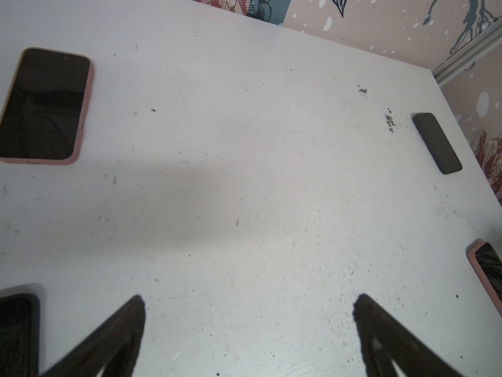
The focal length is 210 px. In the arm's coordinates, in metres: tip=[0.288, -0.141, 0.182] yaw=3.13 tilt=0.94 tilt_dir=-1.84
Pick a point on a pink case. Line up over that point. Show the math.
Pink case: pixel (66, 161)
Going straight down, the gripper lands at: (197, 296)
Gap right in the image ≈ -0.159 m
Gap up in the image ≈ 0.131 m
Image right, in the arm's axes = (cos(yaw), sin(yaw)) = (cos(3.13), sin(3.13)) = (-1.000, 0.012)
Image up, in the arm's axes = (-sin(yaw), cos(yaw)) = (-0.012, -1.000)
Move = gap right × image right + gap up × image up = -0.159 × (-1.000, 0.012) + 0.131 × (-0.012, -1.000) = (0.157, -0.133) m
Target = tip + move = (0.288, -0.141) + (0.157, -0.133) = (0.445, -0.274) m
Length of the move = √(0.157² + (-0.133)²) = 0.206 m
Lined up to begin with (within 0.02 m)? 0.206 ≥ 0.02, so no
